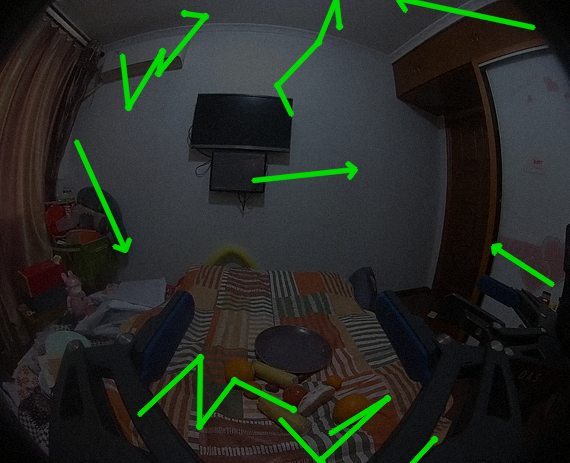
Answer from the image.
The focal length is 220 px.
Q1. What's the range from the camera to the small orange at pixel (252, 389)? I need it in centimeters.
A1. ~33 centimeters

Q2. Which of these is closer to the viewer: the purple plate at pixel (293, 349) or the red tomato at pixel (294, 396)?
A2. The red tomato

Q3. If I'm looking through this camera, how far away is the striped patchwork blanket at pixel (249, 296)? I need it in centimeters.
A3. ~77 centimeters

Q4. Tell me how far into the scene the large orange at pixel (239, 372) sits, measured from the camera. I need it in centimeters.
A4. ~36 centimeters

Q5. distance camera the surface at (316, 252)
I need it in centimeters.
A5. ~177 centimeters

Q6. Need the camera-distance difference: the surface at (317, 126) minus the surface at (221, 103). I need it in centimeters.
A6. ~24 centimeters

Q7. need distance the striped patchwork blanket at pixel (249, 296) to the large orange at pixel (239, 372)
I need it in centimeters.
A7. ~41 centimeters

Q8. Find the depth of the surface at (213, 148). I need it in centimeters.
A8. ~143 centimeters

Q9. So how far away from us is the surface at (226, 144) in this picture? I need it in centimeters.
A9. ~143 centimeters

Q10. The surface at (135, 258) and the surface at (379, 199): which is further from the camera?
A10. The surface at (379, 199)

